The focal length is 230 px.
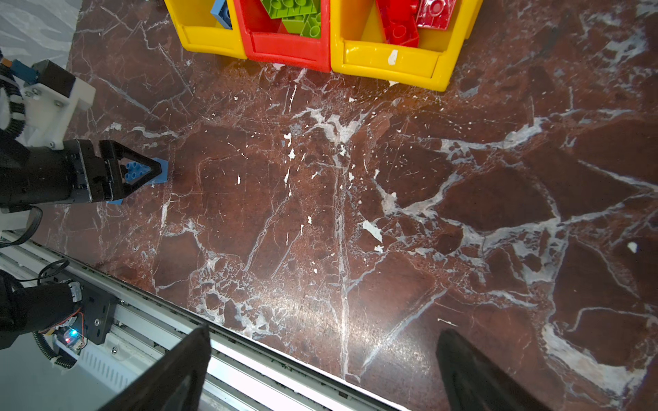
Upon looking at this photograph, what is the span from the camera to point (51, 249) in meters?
0.452

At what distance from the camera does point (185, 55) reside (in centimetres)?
37.8

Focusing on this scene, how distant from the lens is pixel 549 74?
21.3 centimetres

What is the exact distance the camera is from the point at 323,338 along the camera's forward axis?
0.837ft

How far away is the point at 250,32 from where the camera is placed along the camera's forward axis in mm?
274

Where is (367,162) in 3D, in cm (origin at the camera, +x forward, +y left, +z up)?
(26.0, -5.3, 4.6)

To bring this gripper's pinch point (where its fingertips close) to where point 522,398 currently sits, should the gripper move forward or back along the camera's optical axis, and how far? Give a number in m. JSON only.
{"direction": "back", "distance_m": 0.035}

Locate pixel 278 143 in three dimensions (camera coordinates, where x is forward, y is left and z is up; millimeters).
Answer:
(301, 55, 77)

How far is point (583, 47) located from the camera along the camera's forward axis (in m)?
0.207

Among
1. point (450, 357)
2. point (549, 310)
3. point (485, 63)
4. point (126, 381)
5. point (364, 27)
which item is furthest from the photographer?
point (126, 381)

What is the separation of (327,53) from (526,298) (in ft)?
0.944

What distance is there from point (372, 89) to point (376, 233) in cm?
15.4

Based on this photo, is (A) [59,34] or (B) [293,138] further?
(A) [59,34]

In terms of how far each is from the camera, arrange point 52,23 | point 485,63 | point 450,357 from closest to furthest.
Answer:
1. point 450,357
2. point 485,63
3. point 52,23

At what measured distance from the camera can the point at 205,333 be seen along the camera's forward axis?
0.091 metres

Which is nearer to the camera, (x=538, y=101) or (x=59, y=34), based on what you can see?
(x=538, y=101)

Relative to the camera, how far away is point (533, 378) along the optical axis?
193mm

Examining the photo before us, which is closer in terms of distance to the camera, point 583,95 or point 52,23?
point 583,95

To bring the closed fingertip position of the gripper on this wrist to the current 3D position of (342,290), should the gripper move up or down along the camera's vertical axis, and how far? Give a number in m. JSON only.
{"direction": "down", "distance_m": 0.035}

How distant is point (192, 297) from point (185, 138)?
221mm

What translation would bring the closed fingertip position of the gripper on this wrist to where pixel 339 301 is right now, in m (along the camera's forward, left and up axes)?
(0.159, -0.022, -0.046)

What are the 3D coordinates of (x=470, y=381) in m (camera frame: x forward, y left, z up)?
(0.073, -0.048, -0.052)

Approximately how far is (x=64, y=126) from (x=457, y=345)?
40.3 cm

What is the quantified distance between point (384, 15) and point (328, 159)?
15.5 centimetres

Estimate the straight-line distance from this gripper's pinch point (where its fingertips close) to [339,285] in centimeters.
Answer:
16.5

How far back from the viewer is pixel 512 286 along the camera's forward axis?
0.205 meters

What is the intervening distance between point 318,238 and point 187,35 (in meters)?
0.322
